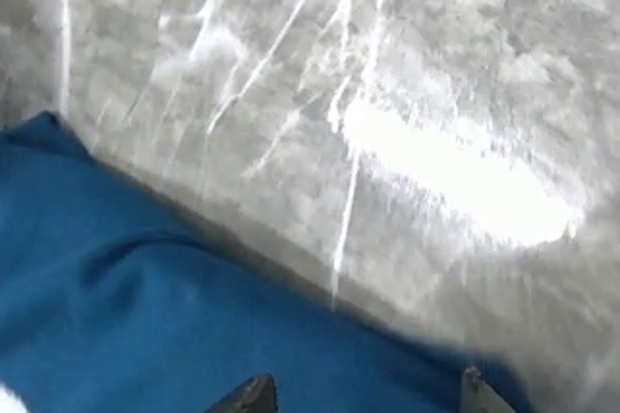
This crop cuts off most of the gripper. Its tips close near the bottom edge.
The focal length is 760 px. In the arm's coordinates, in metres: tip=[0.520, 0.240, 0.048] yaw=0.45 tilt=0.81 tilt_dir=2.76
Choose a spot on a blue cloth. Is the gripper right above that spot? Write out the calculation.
Blue cloth: pixel (74, 319)
Spot straight below the gripper: (431, 358)
Error right in the picture ≈ -0.100 m
Error up in the picture ≈ -0.004 m
Picture right, in the arm's axes = (cos(yaw), sin(yaw)) = (cos(0.45), sin(0.45)) = (0.900, 0.435)
Picture up, in the arm's axes = (-sin(yaw), cos(yaw)) = (-0.435, 0.900)
Move = error right · picture right + error up · picture up = -0.100 · (0.900, 0.435) + (-0.004) · (-0.435, 0.900) = (-0.088, -0.047) m
Target = tip + move = (0.520, 0.240) + (-0.088, -0.047) = (0.432, 0.193) m
Distance to move = √((-0.088)² + (-0.047)²) = 0.100 m
Lined up (within 0.02 m)? 0.100 ≥ 0.02, so no
